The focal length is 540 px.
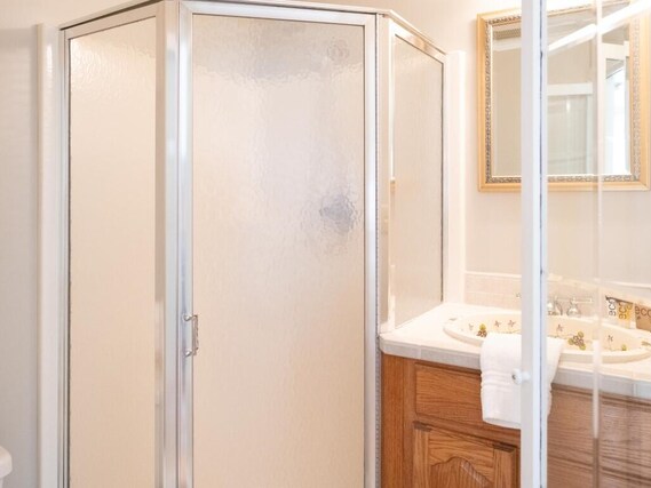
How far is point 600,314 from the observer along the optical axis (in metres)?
0.90

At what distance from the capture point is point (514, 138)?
1.97 metres

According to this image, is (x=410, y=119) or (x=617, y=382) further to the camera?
(x=410, y=119)

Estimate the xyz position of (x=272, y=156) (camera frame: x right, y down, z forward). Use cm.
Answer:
(-16, -26, 162)

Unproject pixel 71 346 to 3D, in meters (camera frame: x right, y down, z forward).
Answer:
(-0.83, 0.34, 1.78)

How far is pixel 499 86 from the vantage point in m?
2.00

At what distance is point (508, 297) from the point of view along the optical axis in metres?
2.01

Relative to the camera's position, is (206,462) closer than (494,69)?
Yes

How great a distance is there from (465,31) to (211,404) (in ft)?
5.35

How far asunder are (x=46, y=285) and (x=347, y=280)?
0.96m

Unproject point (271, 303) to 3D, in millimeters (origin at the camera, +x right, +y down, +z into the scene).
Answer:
(-163, 181, 1647)

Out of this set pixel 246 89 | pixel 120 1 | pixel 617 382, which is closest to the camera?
pixel 617 382

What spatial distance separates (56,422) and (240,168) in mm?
1043

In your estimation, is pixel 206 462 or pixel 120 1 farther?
pixel 120 1

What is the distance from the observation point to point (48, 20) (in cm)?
175

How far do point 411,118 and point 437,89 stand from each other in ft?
0.94

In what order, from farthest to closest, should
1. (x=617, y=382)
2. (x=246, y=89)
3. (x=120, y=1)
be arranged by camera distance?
(x=120, y=1), (x=246, y=89), (x=617, y=382)

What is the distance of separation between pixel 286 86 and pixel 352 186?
14.2 inches

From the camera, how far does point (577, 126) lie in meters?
0.96

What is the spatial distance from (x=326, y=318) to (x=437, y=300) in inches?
23.1

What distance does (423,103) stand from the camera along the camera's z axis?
196cm

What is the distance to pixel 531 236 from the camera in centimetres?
99

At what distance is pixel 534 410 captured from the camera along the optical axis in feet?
3.27
